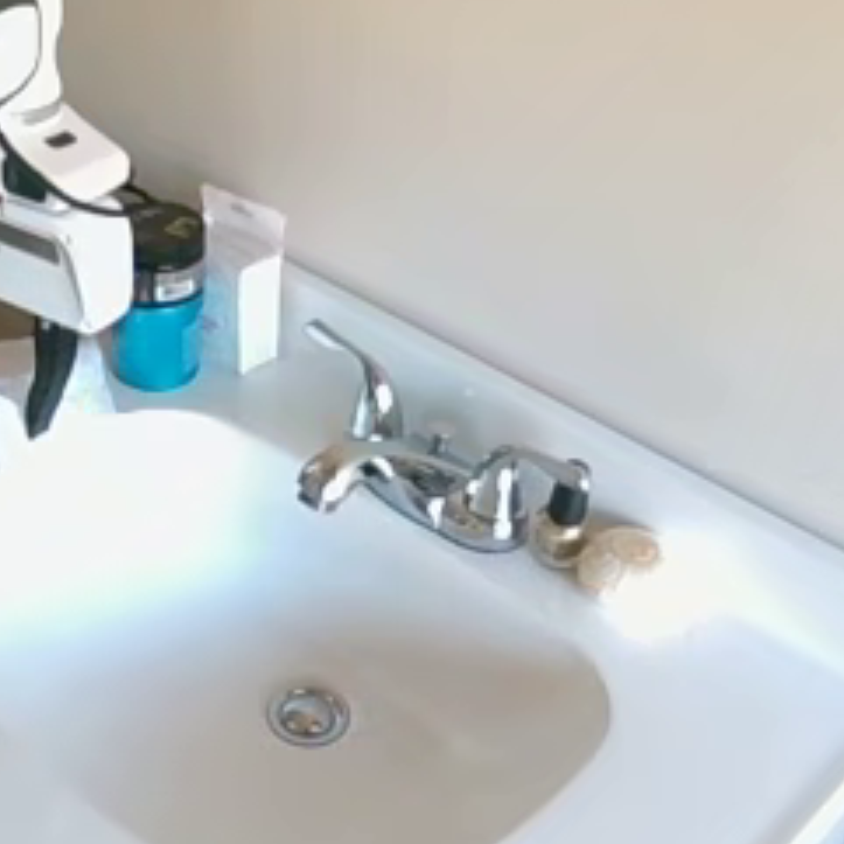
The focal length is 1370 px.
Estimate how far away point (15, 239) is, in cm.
81.7
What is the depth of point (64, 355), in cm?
86.3
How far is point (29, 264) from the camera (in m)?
0.815
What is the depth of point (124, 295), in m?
0.819
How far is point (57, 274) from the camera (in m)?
0.805
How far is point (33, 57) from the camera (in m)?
0.725
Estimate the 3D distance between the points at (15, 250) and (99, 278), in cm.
6.1
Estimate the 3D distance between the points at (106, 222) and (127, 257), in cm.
2.8
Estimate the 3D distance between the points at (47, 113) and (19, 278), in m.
0.100
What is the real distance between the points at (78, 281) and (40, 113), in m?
0.098
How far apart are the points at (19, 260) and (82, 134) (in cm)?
8.4
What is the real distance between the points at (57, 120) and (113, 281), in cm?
9.9
